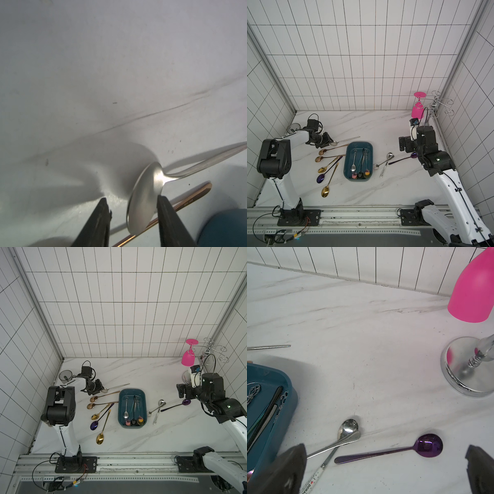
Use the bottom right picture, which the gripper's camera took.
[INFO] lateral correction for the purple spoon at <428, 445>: right by 3.2 in
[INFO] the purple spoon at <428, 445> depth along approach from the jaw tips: 6.2 in
